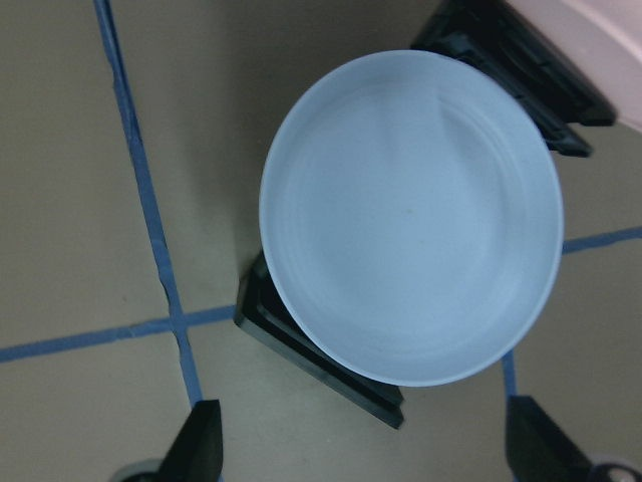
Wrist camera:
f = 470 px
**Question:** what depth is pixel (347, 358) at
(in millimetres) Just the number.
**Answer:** 272

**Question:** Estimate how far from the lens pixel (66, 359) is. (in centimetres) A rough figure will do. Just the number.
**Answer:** 32

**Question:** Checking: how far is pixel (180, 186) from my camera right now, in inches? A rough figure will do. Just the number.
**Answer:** 12

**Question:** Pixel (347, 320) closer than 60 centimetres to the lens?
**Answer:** yes

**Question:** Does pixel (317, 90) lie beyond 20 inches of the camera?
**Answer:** no

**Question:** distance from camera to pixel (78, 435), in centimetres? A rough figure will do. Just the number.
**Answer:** 33

